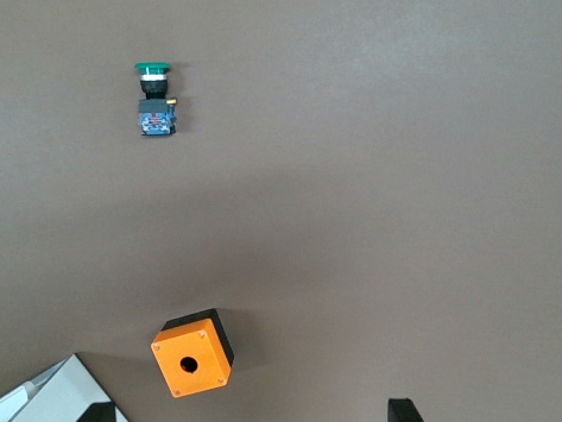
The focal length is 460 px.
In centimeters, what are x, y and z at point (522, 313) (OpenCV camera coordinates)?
(30.1, 12.8, 56.3)

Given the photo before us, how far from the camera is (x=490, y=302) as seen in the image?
56.3cm

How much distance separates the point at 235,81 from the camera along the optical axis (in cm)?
52.7

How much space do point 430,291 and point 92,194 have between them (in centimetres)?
43.7

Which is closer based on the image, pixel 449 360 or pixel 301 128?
pixel 301 128

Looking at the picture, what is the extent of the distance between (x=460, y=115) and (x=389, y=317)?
25.7 centimetres

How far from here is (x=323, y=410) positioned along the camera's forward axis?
61.6 centimetres

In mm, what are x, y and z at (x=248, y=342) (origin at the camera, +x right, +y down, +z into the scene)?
(-43, 175, 600)

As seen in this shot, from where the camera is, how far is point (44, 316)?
613 millimetres

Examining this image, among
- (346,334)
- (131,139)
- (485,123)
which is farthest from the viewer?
(346,334)

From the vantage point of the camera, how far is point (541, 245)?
0.542 metres

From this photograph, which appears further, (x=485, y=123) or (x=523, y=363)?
(x=523, y=363)

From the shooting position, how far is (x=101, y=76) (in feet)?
1.761

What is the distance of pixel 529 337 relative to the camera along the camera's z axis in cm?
57.0

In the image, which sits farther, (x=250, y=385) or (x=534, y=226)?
(x=250, y=385)

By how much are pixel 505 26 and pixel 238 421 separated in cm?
59.0

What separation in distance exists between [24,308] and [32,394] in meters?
0.124

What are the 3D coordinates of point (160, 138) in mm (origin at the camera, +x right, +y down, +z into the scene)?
(-141, -85, 547)

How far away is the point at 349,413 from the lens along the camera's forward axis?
614 mm

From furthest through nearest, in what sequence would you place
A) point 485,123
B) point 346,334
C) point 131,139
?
1. point 346,334
2. point 131,139
3. point 485,123

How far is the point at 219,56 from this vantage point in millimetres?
522

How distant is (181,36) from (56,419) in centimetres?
45.9

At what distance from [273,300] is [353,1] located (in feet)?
1.170
